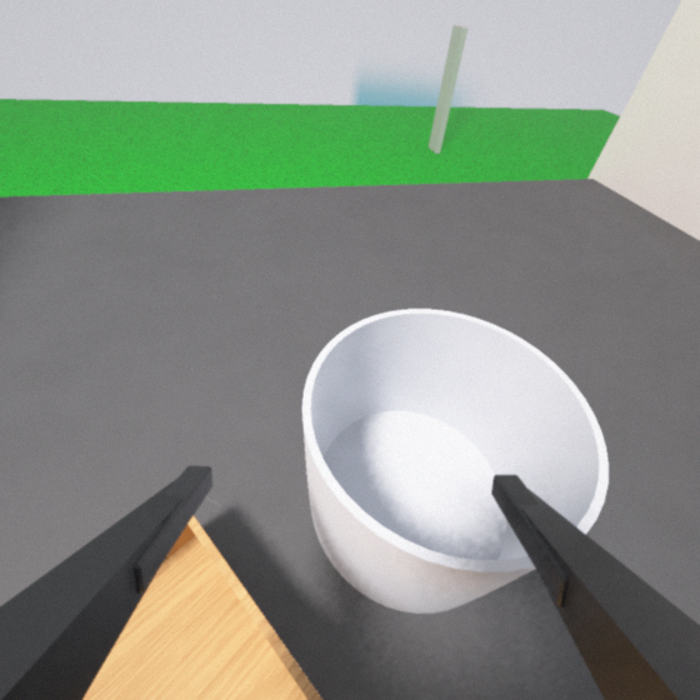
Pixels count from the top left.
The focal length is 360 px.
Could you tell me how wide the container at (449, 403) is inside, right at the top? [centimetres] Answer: 12
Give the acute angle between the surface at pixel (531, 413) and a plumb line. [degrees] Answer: 1
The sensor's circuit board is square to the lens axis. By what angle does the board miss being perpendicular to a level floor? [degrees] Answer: 46
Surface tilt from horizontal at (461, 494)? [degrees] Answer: 0
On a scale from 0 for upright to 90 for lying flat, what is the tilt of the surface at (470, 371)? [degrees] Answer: 1
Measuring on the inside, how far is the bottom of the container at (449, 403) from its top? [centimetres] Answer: 10
